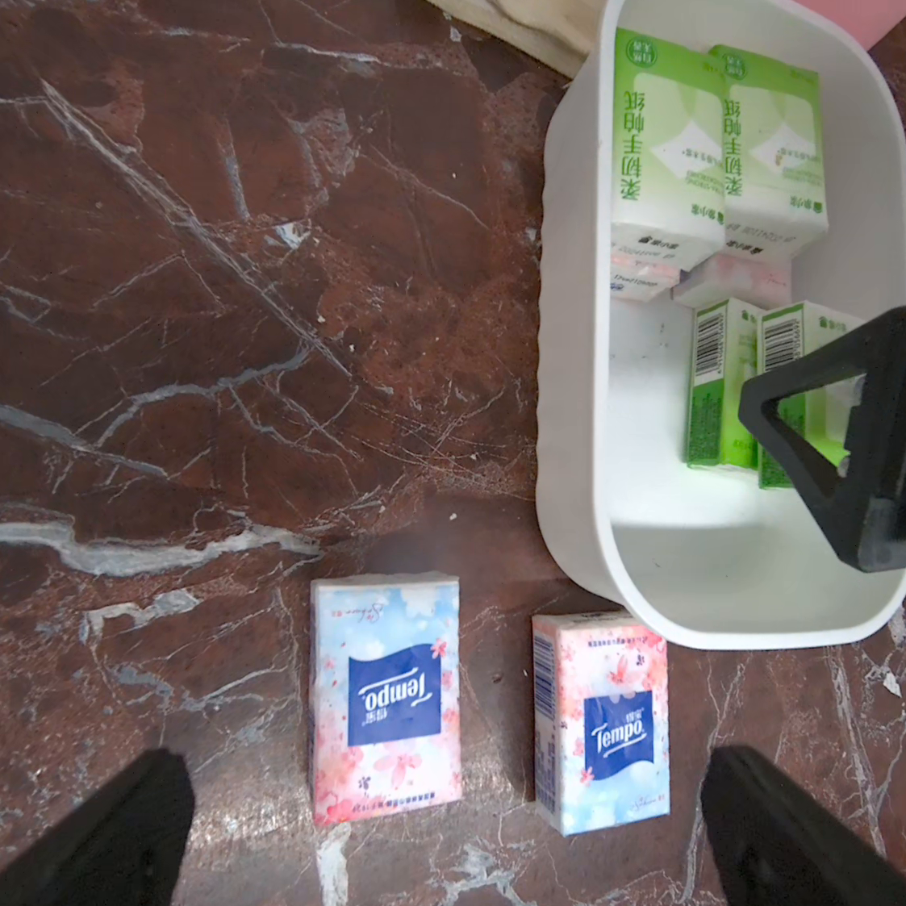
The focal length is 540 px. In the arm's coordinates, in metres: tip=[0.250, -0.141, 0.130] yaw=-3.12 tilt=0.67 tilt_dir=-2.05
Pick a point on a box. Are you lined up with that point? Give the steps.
Box: pixel (386, 620)
Where the gripper would land if lowered straight down: (348, 662)
Error right in the image ≈ 0.013 m
Error up in the image ≈ 0.012 m
Image right, in the arm's axes = (cos(yaw), sin(yaw)) = (cos(-3.12), sin(-3.12)) = (-1.000, -0.022)
Image up, in the arm's axes = (-sin(yaw), cos(yaw)) = (0.022, -1.000)
Move = error right * image right + error up * image up = 0.013 * (-1.000, -0.022) + 0.012 * (0.022, -1.000) = (-0.013, -0.012) m
Goal = tip + move = (0.250, -0.141) + (-0.013, -0.012) = (0.237, -0.153) m
Distance to move = sqrt((-0.013)^2 + (-0.012)^2) = 0.018 m
Lined up (within 0.02 m)? 0.018 < 0.02, so yes
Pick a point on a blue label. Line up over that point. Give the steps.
Blue label: pixel (397, 684)
Where the gripper would land if lowered straight down: (348, 662)
Error right in the image ≈ 0.017 m
Error up in the image ≈ -0.008 m
Image right, in the arm's axes = (cos(yaw), sin(yaw)) = (cos(-3.12), sin(-3.12)) = (-1.000, -0.022)
Image up, in the arm's axes = (-sin(yaw), cos(yaw)) = (0.022, -1.000)
Move = error right * image right + error up * image up = 0.017 * (-1.000, -0.022) + (-0.008) * (0.022, -1.000) = (-0.017, 0.008) m
Goal = tip + move = (0.250, -0.141) + (-0.017, 0.008) = (0.233, -0.133) m
Distance to move = sqrt((-0.017)^2 + 0.008^2) = 0.019 m
Lined up before moving (within 0.02 m)? 0.019 < 0.02, so yes
